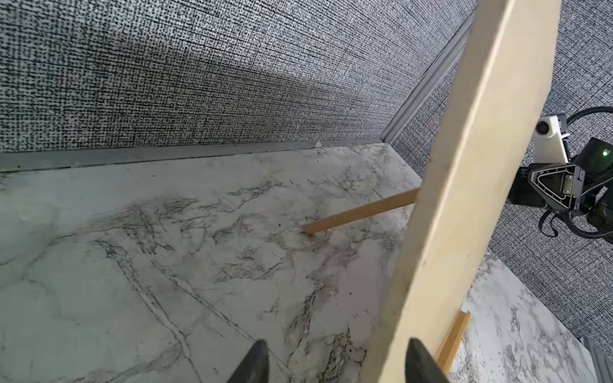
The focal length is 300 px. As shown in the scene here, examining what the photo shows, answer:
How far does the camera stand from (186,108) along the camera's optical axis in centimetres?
40.4

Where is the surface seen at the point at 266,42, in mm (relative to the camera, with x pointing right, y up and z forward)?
(-52, 192, 416)

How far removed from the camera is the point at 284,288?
340mm

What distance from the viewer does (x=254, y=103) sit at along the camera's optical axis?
0.47m

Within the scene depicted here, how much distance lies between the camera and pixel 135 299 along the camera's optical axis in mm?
258

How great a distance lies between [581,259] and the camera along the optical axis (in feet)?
2.27

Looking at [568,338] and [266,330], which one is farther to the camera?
[568,338]

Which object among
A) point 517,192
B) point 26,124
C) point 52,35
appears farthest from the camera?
point 517,192

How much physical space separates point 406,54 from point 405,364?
2.358 feet

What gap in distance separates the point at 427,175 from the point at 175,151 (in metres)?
0.38

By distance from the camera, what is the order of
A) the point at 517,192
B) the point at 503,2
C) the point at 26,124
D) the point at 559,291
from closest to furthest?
the point at 503,2 → the point at 26,124 → the point at 517,192 → the point at 559,291

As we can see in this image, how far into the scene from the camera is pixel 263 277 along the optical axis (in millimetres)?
336

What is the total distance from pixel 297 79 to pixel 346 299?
333 millimetres

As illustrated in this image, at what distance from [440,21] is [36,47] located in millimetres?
717

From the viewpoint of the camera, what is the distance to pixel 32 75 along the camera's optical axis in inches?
11.04

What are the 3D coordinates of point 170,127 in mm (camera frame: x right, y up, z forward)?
(-175, 78, 407)

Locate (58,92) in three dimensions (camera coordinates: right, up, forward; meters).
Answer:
(-0.231, 0.088, 0.302)

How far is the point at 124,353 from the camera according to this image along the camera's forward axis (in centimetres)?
23.1

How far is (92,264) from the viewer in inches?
10.23

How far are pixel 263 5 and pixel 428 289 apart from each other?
14.68 inches

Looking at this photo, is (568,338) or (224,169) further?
(568,338)

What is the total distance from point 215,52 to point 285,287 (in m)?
0.28

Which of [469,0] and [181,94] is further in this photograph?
[469,0]
